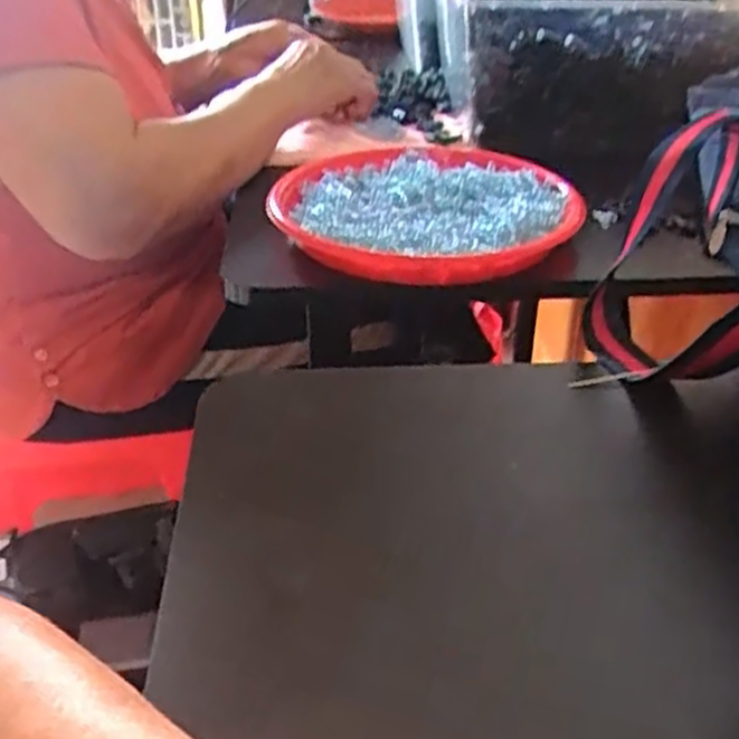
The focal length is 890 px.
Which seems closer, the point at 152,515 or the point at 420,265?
the point at 420,265

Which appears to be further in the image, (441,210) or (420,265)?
(441,210)

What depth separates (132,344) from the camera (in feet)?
2.796

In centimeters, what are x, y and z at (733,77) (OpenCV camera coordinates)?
(21.1, -16.9, 50.7)

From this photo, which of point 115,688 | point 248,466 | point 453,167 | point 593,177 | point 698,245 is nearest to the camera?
point 115,688

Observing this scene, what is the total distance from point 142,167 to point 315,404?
310mm

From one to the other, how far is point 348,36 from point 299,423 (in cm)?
98.9

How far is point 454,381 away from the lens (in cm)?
52.7

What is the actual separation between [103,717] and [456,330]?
41.8 cm

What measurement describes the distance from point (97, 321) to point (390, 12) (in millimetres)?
827

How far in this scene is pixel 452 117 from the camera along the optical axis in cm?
98.9

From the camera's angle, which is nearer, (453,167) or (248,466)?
(248,466)

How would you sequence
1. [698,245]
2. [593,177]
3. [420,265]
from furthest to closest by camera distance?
[593,177]
[698,245]
[420,265]

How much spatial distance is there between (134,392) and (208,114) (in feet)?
0.903

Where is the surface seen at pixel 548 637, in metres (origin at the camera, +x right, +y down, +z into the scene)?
(0.095, 0.142, 0.478)

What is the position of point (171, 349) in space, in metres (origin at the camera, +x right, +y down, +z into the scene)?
(-0.188, -0.019, 0.854)

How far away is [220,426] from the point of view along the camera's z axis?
494mm

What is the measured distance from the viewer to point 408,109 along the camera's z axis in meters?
0.991

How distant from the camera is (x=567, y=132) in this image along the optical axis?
2.838 ft

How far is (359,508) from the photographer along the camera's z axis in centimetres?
50.0

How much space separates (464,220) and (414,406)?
0.237 metres

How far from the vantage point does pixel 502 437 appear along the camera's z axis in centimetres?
51.0

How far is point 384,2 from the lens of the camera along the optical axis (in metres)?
1.444
